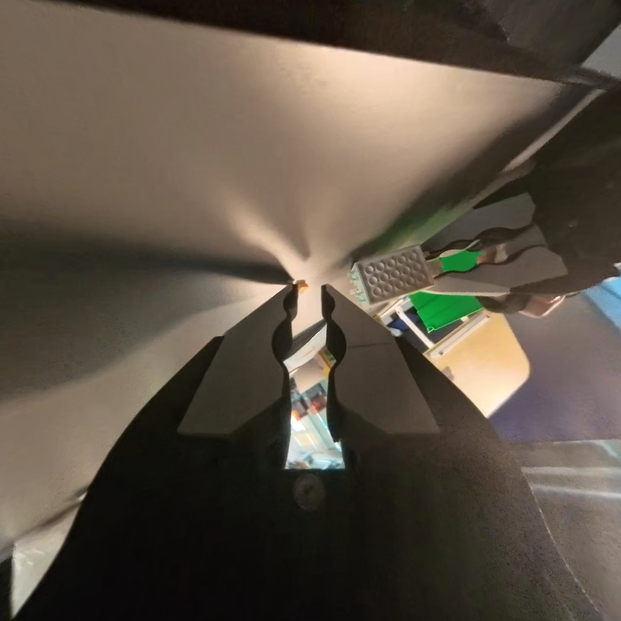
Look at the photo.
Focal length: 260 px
The point at (77,8) has a depth from the camera of 33 mm.
The point at (369,273) lies at roughly 180 mm from the camera.
The distance separating the point at (369,273) and the point at (311,3) is roughly 141 mm.
Measured from the camera, the farther of the point at (311,3) and the point at (385,119) is the point at (385,119).
The distance from the camera to the point at (611,301) exceeds that to the point at (438,50) by 1164 mm.
